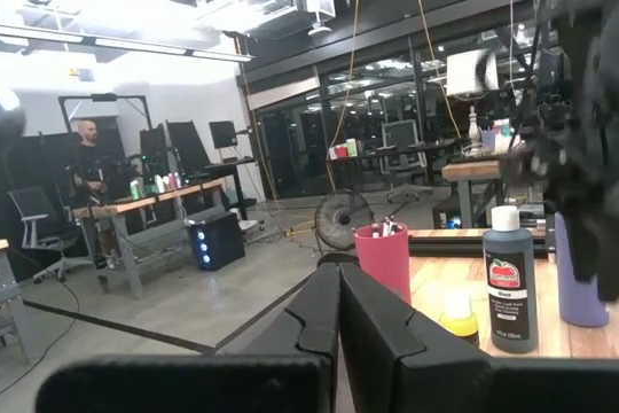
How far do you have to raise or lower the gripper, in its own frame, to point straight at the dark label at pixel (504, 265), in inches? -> down 5.3
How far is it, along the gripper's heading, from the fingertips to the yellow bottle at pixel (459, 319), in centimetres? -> 21.1
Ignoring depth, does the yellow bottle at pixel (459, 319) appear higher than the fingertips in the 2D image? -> no
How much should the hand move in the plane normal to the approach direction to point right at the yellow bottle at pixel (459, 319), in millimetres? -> right 137 and down 171
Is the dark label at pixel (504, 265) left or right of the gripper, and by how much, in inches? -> right 7.8
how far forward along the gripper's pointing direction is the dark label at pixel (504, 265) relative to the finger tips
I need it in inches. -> 10.1
